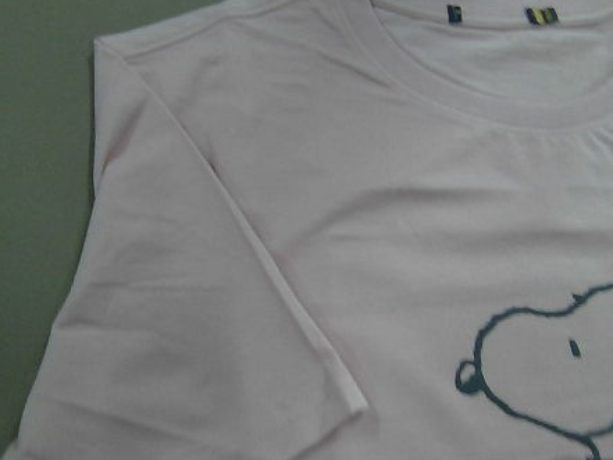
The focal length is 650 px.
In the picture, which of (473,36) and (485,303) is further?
(473,36)

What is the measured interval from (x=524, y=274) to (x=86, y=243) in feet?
0.67

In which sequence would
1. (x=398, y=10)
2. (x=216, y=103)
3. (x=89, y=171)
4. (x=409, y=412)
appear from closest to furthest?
(x=409, y=412), (x=89, y=171), (x=216, y=103), (x=398, y=10)

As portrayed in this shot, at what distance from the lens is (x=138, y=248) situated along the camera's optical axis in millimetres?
288

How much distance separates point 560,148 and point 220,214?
0.595 ft

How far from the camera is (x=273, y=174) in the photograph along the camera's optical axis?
31.2cm

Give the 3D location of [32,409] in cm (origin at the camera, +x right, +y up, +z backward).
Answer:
(-11.1, -7.3, -25.6)

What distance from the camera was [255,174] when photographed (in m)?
0.31

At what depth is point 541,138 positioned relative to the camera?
0.34m

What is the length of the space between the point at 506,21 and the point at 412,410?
8.87 inches

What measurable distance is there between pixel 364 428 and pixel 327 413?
17mm

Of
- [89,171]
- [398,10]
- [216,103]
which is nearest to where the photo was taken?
[89,171]

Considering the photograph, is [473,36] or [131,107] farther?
[473,36]

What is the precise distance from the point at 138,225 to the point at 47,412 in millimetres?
88

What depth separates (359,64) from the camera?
13.55 inches

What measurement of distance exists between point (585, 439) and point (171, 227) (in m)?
0.21

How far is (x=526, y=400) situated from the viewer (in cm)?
28.7

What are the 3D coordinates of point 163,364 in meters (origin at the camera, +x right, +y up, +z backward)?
(-0.061, -0.057, -0.270)

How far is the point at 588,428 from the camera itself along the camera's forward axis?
0.941ft

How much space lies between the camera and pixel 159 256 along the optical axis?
0.946 feet

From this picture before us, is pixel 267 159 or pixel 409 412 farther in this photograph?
pixel 267 159

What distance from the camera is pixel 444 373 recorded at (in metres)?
0.29

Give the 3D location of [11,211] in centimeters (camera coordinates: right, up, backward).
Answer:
(-13.2, 0.8, -28.7)
